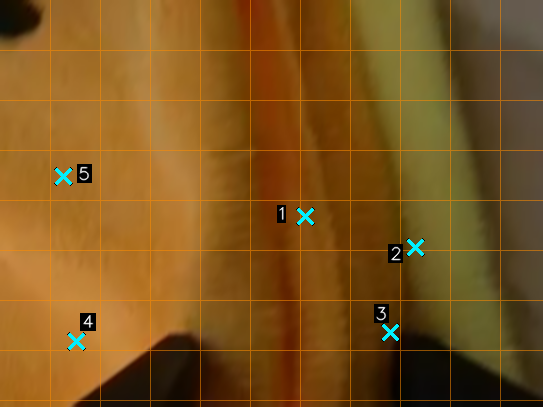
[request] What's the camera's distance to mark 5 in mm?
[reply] ~156mm
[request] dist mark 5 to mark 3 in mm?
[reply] ~82mm
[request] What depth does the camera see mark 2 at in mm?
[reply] ~112mm
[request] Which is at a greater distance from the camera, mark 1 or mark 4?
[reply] Mark 4
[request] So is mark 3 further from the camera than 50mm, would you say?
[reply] Yep
